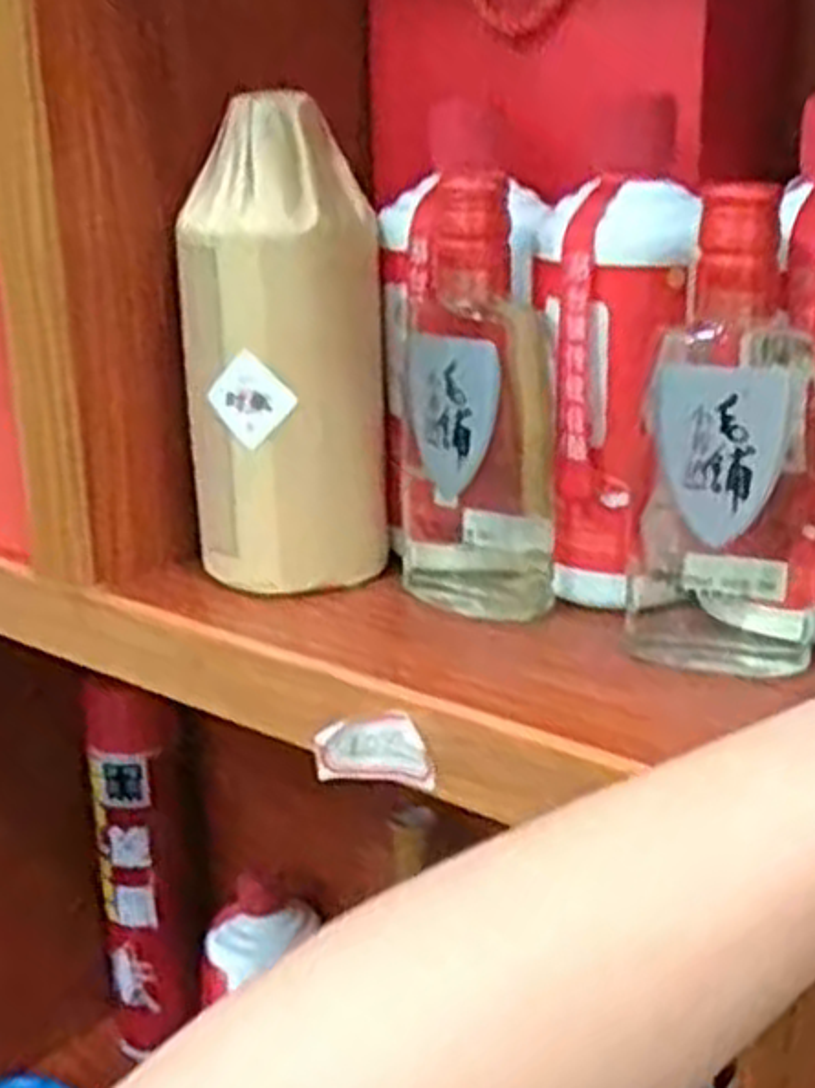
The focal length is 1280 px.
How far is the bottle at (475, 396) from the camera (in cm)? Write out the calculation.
Edges: (469, 172), (481, 620)
Actual span ≈ 16.8 cm
Apparent span = √((481 - 469)² + (620 - 172)²) = 448 px
Depth = focal length × actual span / apparent span = 1280 × 16.8 / 448 = 48.0 cm
